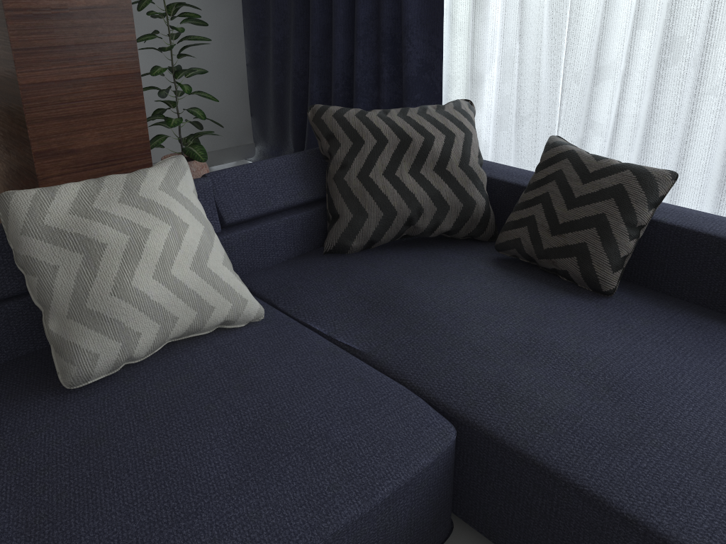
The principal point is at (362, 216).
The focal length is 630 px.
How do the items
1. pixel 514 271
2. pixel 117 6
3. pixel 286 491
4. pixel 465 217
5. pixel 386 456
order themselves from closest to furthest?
1. pixel 286 491
2. pixel 386 456
3. pixel 514 271
4. pixel 465 217
5. pixel 117 6

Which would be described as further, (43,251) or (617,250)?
(617,250)

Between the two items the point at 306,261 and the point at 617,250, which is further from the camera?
the point at 306,261

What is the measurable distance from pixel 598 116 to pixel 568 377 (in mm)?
1413

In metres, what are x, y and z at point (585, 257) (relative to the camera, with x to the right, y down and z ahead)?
(0.60, 0.11, 1.70)

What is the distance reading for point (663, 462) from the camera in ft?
3.69

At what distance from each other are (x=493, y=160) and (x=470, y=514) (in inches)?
71.5

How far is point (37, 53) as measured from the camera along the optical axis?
2.25 meters

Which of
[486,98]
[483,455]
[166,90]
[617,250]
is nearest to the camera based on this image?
[483,455]

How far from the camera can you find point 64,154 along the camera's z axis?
2.40 meters

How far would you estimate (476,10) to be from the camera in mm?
2713

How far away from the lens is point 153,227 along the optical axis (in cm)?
145

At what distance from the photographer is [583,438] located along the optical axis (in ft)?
3.89

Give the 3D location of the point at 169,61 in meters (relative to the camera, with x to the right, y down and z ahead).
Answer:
(-1.14, -0.91, 3.68)

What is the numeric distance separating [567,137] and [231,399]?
73.4 inches

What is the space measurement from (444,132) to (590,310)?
736 mm

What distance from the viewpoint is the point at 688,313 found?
5.33ft

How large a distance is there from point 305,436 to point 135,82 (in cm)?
182

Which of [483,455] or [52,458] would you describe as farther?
[483,455]

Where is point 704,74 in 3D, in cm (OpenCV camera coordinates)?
(117, -48, 214)

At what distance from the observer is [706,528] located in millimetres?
1002

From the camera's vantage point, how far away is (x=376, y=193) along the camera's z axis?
6.34ft

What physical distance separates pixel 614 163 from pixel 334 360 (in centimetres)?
97
